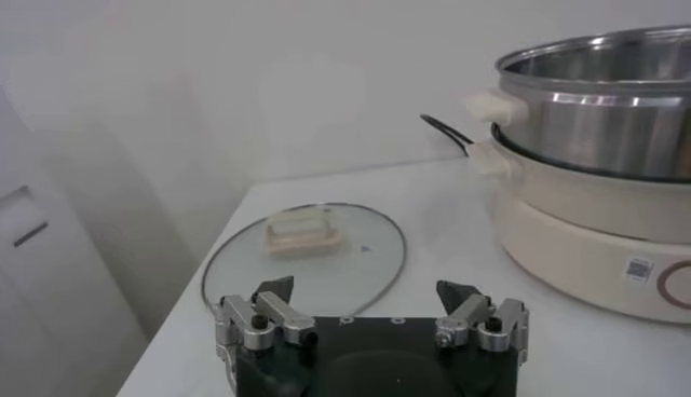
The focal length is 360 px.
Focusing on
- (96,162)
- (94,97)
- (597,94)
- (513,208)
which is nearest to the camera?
(597,94)

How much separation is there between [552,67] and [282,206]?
1.499 ft

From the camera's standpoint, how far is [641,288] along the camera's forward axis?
30.4 cm

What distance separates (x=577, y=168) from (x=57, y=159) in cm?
91.3

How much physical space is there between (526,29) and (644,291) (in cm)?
46.6

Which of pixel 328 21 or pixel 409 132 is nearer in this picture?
pixel 328 21

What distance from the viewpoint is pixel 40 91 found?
671mm

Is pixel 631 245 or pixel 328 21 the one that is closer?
pixel 631 245

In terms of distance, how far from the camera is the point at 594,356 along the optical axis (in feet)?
1.002

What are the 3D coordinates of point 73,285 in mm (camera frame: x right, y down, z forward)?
(-482, 150, 619)

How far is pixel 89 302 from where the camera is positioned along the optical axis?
2.119 feet

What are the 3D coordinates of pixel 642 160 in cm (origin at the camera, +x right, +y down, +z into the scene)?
(22.0, -3.0, 26.2)

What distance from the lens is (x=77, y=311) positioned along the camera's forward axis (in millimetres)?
620

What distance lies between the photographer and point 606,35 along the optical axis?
1.441 ft

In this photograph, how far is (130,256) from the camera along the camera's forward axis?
2.794 ft

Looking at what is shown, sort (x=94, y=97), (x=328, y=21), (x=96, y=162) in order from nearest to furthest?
1. (x=328, y=21)
2. (x=94, y=97)
3. (x=96, y=162)

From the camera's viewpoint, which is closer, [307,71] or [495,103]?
[495,103]

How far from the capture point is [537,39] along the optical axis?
1.962 ft

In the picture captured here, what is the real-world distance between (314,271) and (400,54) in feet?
1.326

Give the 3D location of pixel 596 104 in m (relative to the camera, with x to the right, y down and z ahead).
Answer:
(0.189, -0.073, 0.267)

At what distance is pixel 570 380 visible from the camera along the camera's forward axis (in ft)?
0.964

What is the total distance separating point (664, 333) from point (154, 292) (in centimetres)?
98.3

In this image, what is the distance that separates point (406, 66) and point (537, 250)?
0.400 meters
